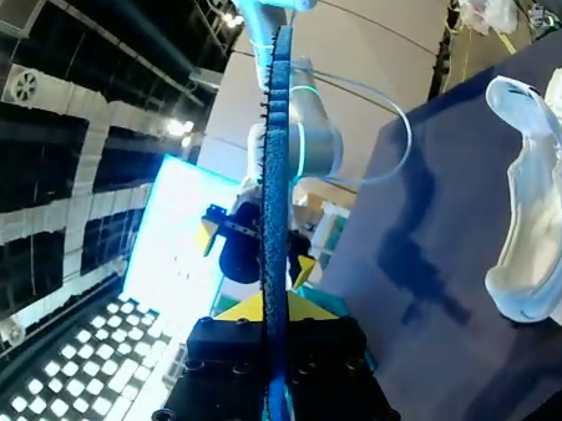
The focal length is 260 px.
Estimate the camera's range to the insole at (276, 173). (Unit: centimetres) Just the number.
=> 8.0
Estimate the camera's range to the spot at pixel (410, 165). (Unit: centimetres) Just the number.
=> 65.3
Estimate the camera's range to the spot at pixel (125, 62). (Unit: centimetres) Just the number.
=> 391.5
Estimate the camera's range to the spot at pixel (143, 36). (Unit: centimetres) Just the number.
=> 389.7
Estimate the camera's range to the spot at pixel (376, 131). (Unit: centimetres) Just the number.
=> 214.4
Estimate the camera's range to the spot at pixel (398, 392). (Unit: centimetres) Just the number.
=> 32.9
